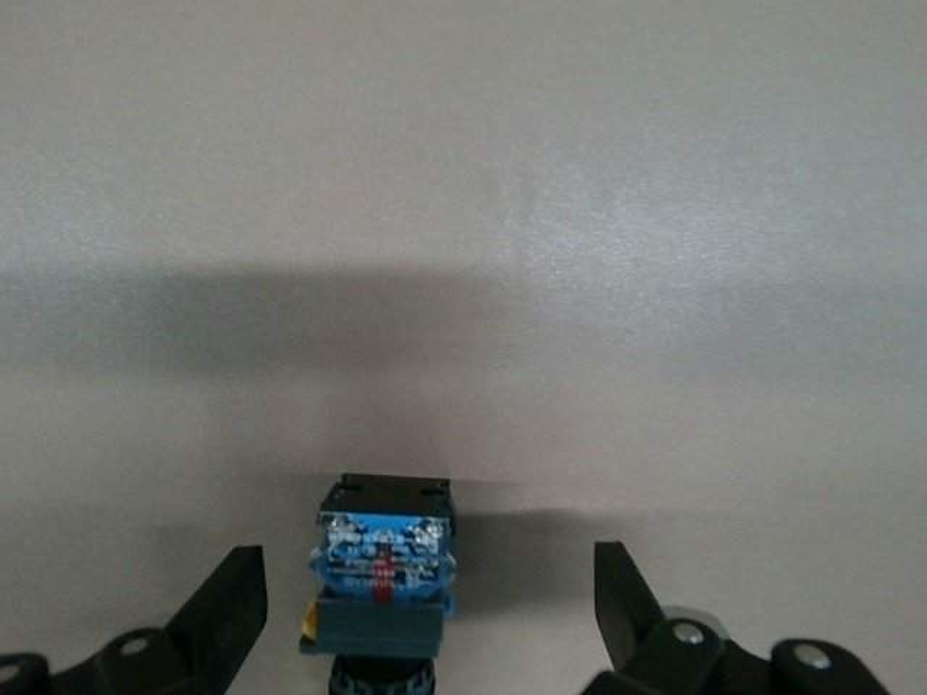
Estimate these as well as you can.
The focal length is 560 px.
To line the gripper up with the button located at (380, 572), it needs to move 1.1 centimetres to the left.
